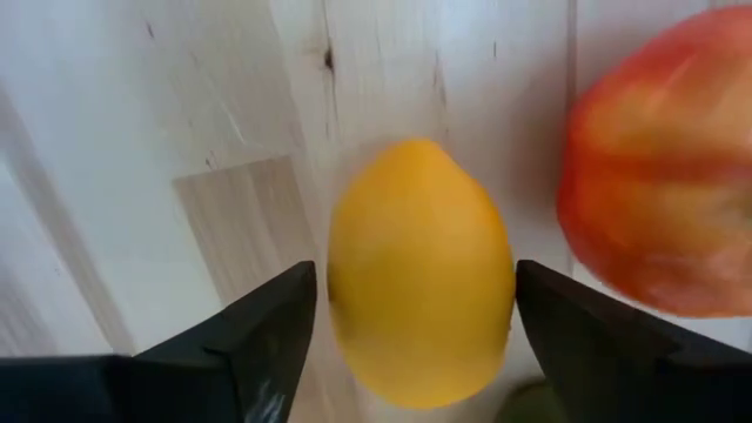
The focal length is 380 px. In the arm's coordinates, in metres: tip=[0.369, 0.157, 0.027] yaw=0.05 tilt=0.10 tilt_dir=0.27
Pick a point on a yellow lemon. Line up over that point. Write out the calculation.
Yellow lemon: at (420, 270)
Going straight down, the gripper lands at: (417, 278)
Offset right in the image ≈ -0.003 m
Offset up in the image ≈ 0.011 m
Image right, in the arm's axes = (cos(yaw), sin(yaw)) = (cos(0.05), sin(0.05)) = (0.999, 0.050)
Image up, in the arm's axes = (-sin(yaw), cos(yaw)) = (-0.050, 0.999)
Move = offset right · image right + offset up · image up = -0.003 · (0.999, 0.050) + 0.011 · (-0.050, 0.999) = (-0.004, 0.011) m
Target = tip + move = (0.369, 0.157) + (-0.004, 0.011) = (0.365, 0.168) m
Distance to move = √((-0.004)² + 0.011²) = 0.012 m
Lined up before the move (within 0.02 m)? 0.012 < 0.02, so yes
